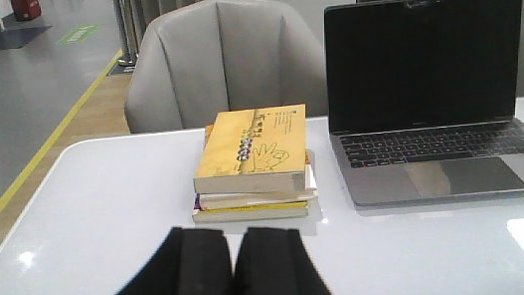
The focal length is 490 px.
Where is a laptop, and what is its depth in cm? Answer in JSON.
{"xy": [426, 130], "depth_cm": 79.4}
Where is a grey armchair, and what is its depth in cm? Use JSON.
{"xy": [216, 55], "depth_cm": 115.1}
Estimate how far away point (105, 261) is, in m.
0.60
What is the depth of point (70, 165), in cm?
83.5
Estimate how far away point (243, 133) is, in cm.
73.1
